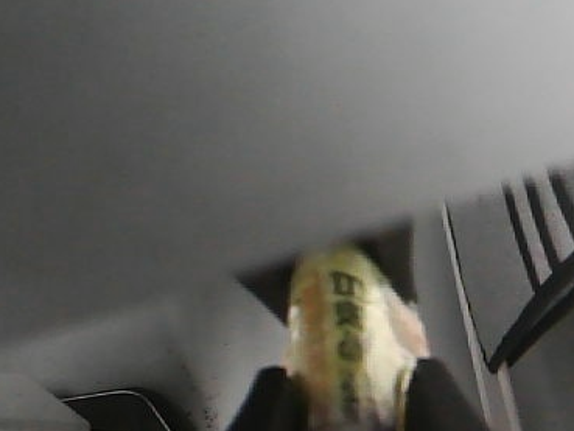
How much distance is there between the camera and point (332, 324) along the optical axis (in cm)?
11.3

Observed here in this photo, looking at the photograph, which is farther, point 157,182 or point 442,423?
point 442,423

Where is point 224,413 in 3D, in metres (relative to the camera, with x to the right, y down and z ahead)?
(-0.084, 0.271, 1.057)

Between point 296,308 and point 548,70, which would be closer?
point 548,70

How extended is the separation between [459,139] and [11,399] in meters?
0.788

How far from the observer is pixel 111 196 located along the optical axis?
5.6cm

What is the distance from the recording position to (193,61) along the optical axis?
5.0 centimetres

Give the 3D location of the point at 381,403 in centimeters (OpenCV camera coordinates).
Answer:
(1.3, 2.5, 10.2)

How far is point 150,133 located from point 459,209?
622mm

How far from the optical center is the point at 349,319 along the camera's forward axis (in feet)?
0.371

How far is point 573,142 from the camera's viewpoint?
0.054 metres

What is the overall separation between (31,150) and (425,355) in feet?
0.270

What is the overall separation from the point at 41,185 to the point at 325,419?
2.26 inches

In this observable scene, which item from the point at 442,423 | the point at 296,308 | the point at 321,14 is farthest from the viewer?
the point at 296,308

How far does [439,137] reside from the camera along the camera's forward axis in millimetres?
53

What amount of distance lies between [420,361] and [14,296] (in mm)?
67

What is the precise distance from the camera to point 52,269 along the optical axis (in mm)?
61

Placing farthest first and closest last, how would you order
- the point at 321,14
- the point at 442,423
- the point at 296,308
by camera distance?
the point at 296,308, the point at 442,423, the point at 321,14

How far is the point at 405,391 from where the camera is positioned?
10.4cm

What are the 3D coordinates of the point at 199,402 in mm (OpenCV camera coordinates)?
(-119, 257, 1065)

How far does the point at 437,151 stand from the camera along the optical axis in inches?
2.12

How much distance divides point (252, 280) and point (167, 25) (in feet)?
0.282
